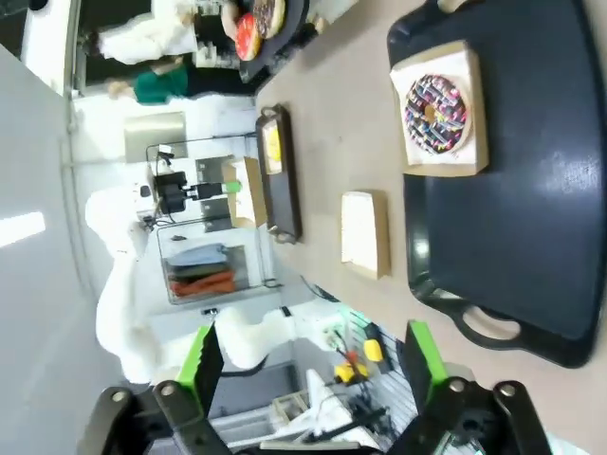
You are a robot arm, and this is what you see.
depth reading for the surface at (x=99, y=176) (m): 3.71
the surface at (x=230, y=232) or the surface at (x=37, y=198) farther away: surface at (x=230, y=232)
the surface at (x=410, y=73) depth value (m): 0.37
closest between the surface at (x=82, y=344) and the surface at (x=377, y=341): surface at (x=377, y=341)
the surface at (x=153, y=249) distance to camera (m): 4.12
